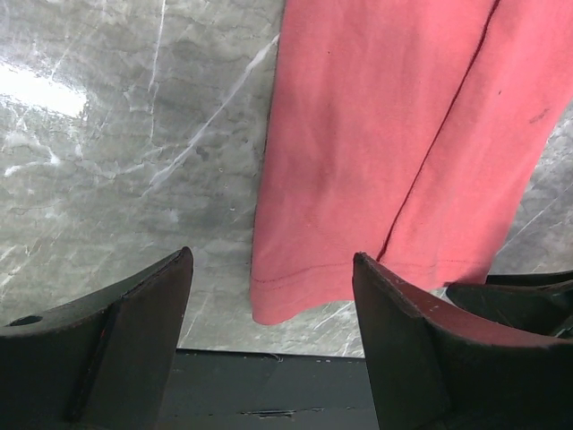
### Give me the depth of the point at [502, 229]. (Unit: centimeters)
30.3 cm

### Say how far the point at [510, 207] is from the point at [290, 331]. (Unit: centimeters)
21.4 cm

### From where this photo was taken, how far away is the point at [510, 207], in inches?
11.6 in

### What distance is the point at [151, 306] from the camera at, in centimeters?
10.5 cm

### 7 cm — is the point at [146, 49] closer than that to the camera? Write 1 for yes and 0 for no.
0

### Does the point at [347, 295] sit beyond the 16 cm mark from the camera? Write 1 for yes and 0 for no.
1

